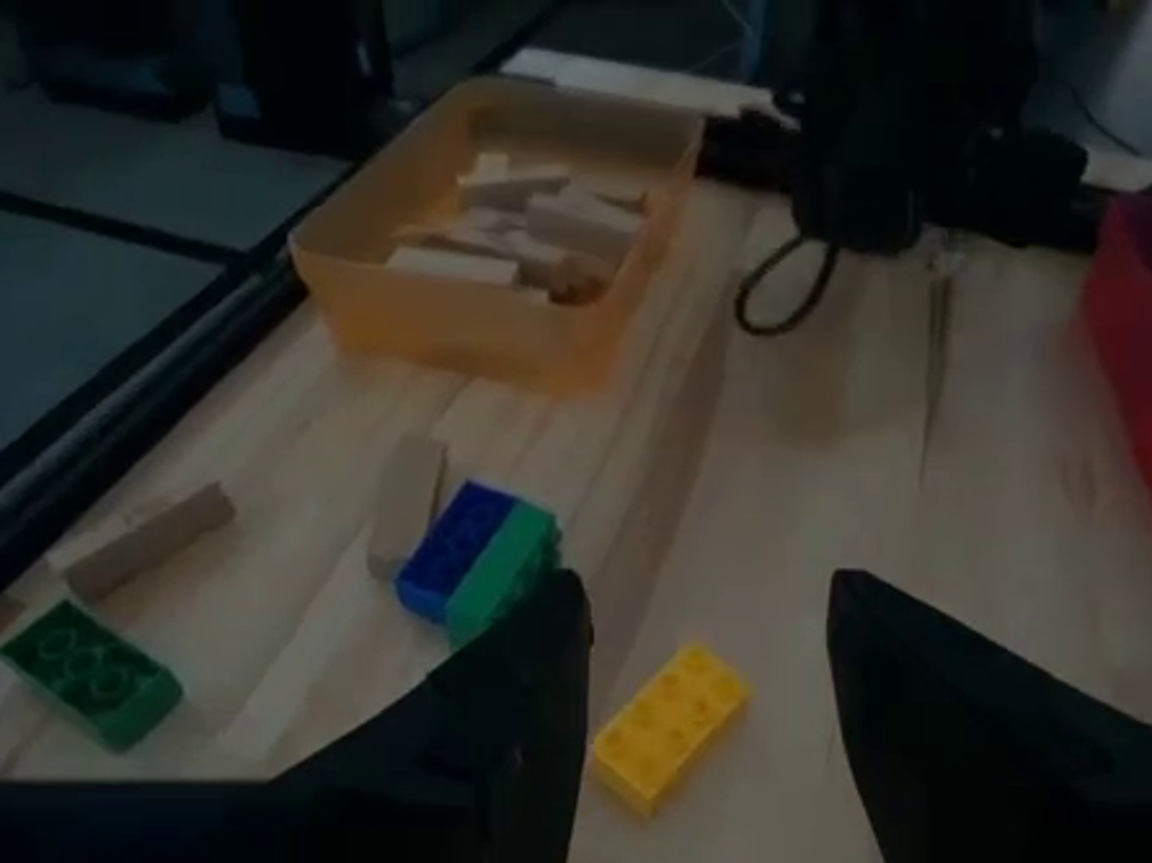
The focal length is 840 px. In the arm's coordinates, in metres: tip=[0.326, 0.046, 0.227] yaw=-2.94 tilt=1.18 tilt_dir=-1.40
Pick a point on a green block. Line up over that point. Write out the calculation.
Green block: at (86, 670)
Spot straight below the gripper: below the image
Error right in the image: about -0.219 m
Error up in the image: about 0.121 m
Image right, in the arm's axes = (cos(yaw), sin(yaw)) = (cos(-2.94), sin(-2.94)) = (-0.980, -0.200)
Image up, in the arm's axes = (-sin(yaw), cos(yaw)) = (0.200, -0.980)
Move = error right * image right + error up * image up = -0.219 * (-0.980, -0.200) + 0.121 * (0.200, -0.980) = (0.239, -0.075) m
Goal = tip + move = (0.326, 0.046) + (0.239, -0.075) = (0.565, -0.029) m
Distance to move = sqrt(0.239^2 + (-0.075)^2) = 0.250 m
Lined up already (within 0.02 m)? 0.250 >= 0.02, so no
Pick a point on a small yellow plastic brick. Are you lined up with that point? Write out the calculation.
Small yellow plastic brick: at (667, 724)
Spot straight below the gripper: below the image
Error right in the image: about 0.012 m
Error up in the image: about 0.104 m
Image right, in the arm's axes = (cos(yaw), sin(yaw)) = (cos(-2.94), sin(-2.94)) = (-0.980, -0.200)
Image up, in the arm's axes = (-sin(yaw), cos(yaw)) = (0.200, -0.980)
Move = error right * image right + error up * image up = 0.012 * (-0.980, -0.200) + 0.104 * (0.200, -0.980) = (0.009, -0.104) m
Goal = tip + move = (0.326, 0.046) + (0.009, -0.104) = (0.335, -0.058) m
Distance to move = sqrt(0.009^2 + (-0.104)^2) = 0.104 m
Lined up (within 0.02 m)? 0.104 >= 0.02, so no
